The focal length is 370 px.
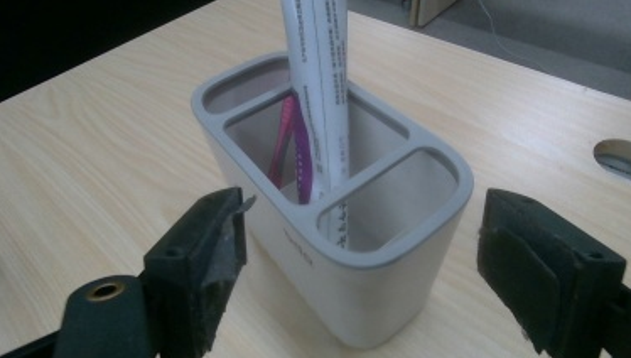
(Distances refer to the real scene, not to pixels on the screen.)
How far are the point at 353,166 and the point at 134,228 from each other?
0.187m

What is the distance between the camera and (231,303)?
0.245 m

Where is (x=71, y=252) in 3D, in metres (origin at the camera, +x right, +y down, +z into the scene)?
(-0.185, 0.056, 0.283)

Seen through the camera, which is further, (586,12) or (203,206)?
(586,12)

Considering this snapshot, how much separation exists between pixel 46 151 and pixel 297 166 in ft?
0.955

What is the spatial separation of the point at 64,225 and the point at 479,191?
0.335 metres

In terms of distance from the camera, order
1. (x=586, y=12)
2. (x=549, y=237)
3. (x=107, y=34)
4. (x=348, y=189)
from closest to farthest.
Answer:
(x=549, y=237) < (x=348, y=189) < (x=107, y=34) < (x=586, y=12)

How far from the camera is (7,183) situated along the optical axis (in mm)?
338

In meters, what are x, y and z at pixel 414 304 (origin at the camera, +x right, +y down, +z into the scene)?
(0.055, 0.070, 0.199)

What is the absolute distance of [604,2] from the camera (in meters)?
1.803

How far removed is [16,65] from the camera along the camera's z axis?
51.8 centimetres

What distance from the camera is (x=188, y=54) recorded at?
0.460 m

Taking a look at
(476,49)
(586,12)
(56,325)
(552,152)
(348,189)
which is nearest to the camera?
(348,189)

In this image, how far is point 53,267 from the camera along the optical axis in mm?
276

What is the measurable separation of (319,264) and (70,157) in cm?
31.7

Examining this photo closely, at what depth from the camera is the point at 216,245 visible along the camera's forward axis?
0.078 metres

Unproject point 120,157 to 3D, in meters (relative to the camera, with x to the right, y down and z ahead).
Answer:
(-0.181, -0.020, 0.347)

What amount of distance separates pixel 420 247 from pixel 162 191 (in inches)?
9.69

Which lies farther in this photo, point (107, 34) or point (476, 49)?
point (476, 49)

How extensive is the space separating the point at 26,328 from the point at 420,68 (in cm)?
41.1

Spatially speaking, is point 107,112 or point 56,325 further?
point 107,112

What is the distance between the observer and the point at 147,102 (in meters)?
0.402

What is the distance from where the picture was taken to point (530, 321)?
75 mm
